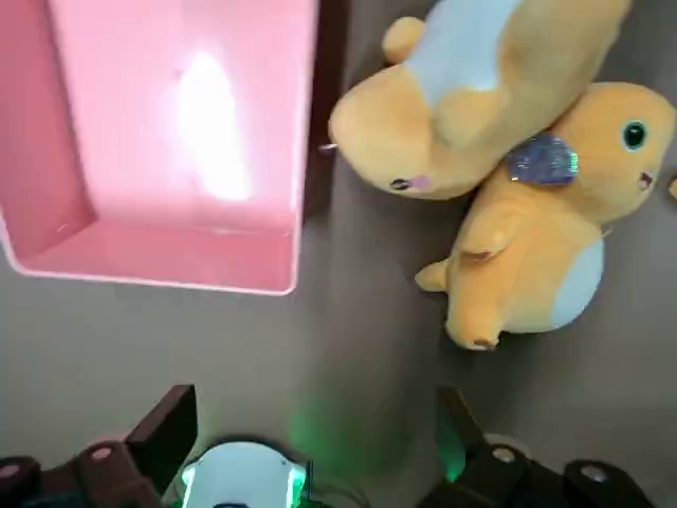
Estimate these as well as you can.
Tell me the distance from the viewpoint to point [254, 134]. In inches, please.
That's 15.5 inches.
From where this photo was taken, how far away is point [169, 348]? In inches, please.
20.3 inches or so.
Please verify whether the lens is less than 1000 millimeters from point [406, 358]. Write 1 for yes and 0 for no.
1
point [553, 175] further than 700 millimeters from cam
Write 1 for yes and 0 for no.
0
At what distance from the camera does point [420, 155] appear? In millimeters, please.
It's about 317 millimeters away.
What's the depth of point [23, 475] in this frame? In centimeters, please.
About 9.1 centimeters from the camera.
